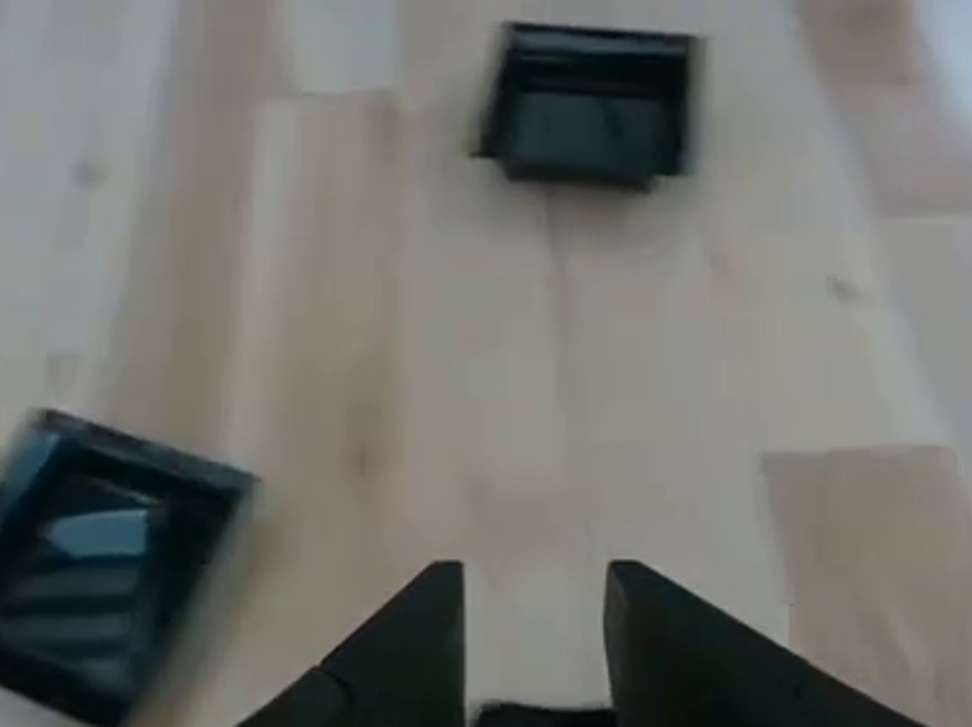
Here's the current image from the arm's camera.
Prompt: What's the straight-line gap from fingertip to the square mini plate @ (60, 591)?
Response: 5.1 in

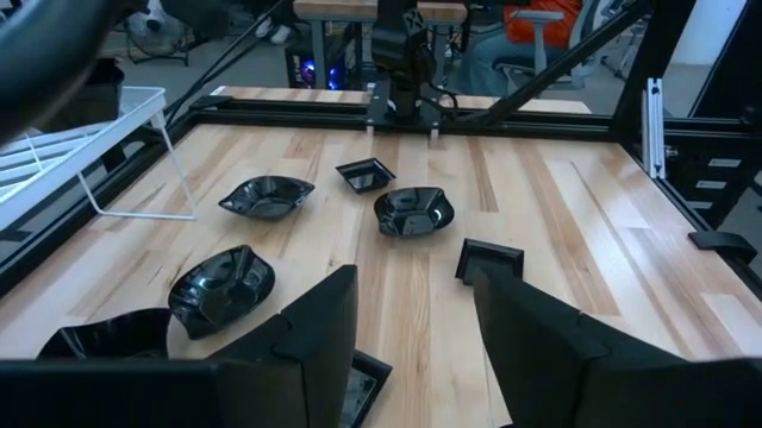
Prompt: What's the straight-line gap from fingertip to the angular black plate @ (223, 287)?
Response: 11.0 in

